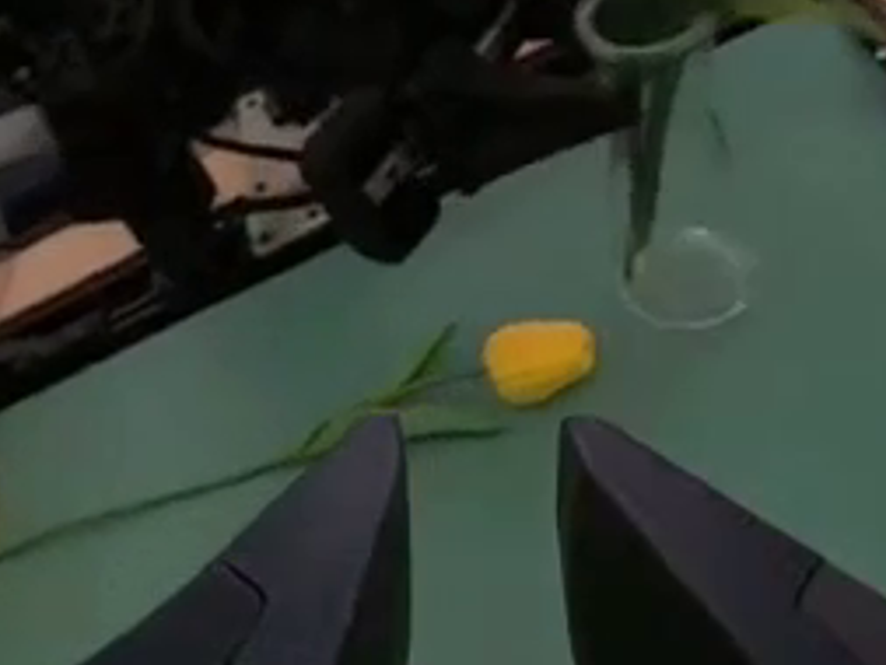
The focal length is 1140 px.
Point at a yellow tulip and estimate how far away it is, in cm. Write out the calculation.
Position in the image: (537, 355)
Edges: (485, 364), (593, 364)
Size in the image = 593 − 485 = 108 px
Physical size ≈ 4.5 cm
Distance from the camera = focal length × physical size / size in the image = 1140 × 4.5 / 108 = 47.5 cm
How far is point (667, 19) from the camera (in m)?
0.359
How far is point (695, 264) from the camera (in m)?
0.501
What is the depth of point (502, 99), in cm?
40.9
